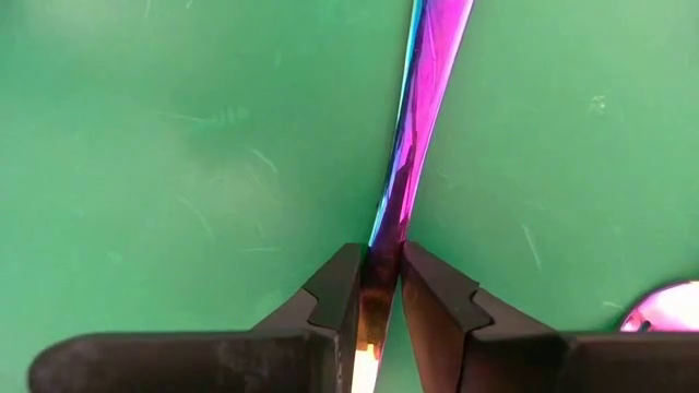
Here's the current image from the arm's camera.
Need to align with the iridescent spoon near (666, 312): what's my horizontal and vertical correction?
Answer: right by 74 millimetres, down by 5 millimetres
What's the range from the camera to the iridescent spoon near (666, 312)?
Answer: approx. 94 millimetres
